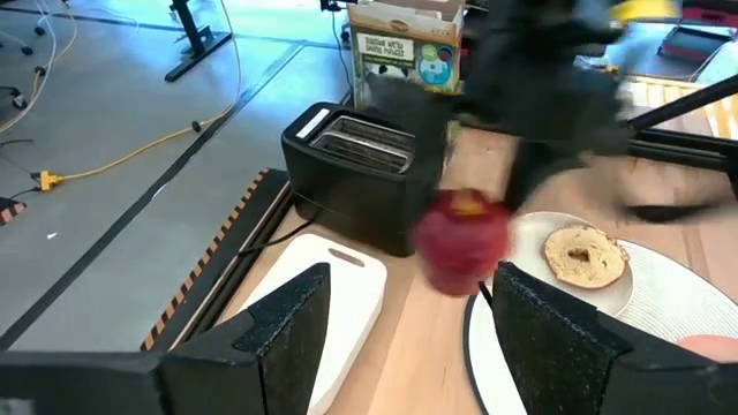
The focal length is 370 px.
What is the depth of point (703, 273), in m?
0.53
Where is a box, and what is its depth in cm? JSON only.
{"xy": [406, 30], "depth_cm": 48.5}
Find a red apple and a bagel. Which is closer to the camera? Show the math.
Red apple: at (462, 228), depth ≈ 26.7 cm
Bagel: at (585, 255), depth ≈ 53.4 cm
Depths: 26.7 < 53.4
Closer to the camera: red apple
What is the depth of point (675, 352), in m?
0.06
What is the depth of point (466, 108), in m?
0.25
